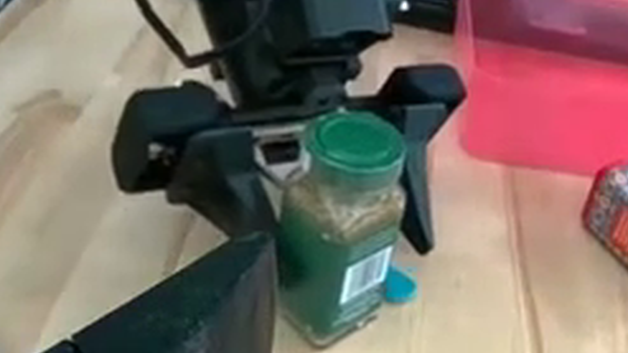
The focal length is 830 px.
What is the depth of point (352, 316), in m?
0.395
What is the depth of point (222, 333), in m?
0.083
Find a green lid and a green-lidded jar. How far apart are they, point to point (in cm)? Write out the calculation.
Green lid: at (352, 140), depth ≈ 35.6 cm
Green-lidded jar: at (344, 194), depth ≈ 35.2 cm
Offset in the image plane ≈ 2.3 cm
Depth offset = 35.6 - 35.2 = 0.4 cm
Straight-line distance = √(offset in the image plane² + depth offset²) = √(2.3² + 0.4²) = 2.3 cm
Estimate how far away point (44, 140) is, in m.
0.477
